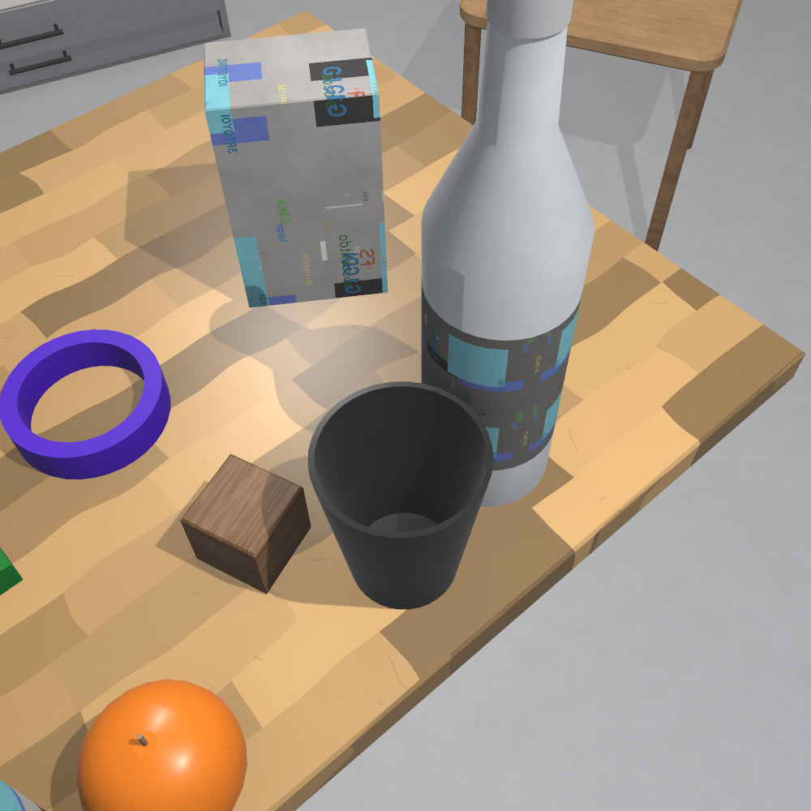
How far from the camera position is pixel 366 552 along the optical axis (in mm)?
427

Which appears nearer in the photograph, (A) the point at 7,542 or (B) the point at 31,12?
(A) the point at 7,542

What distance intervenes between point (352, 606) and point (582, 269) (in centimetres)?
22.2

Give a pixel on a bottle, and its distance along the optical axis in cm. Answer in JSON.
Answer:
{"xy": [508, 249], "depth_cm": 37.4}

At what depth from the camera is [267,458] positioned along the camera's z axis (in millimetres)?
554

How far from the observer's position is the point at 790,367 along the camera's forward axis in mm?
593

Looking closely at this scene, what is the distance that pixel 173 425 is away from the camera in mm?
569

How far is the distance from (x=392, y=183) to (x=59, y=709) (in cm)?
43.2

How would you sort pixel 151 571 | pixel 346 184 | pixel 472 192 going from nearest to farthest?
pixel 472 192 → pixel 151 571 → pixel 346 184

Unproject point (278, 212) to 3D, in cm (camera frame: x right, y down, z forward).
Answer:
(-7.8, -11.8, 56.1)

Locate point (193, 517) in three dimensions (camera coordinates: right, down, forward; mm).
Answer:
(-111, 59, 477)

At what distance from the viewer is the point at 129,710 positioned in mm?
401

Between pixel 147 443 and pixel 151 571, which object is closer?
pixel 151 571

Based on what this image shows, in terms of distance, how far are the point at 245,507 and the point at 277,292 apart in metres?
0.188

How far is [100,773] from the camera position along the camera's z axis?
0.387 m

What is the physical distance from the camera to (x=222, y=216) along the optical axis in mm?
680

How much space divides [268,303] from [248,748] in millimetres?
295

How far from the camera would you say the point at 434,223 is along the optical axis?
0.391 m
